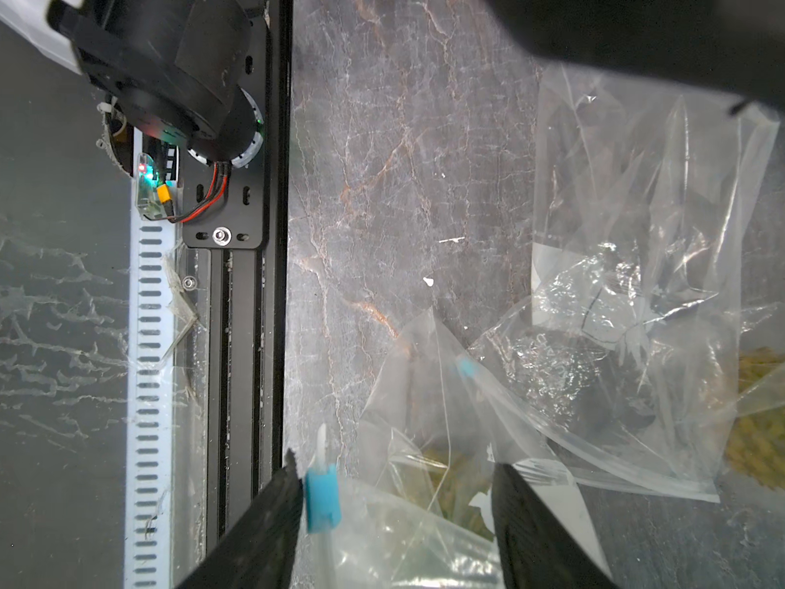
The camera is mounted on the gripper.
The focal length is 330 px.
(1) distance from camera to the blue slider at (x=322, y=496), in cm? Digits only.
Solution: 9.6
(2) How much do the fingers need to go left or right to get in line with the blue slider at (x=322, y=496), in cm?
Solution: left: 2.3
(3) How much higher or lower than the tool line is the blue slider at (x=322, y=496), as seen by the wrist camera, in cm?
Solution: down: 0.5
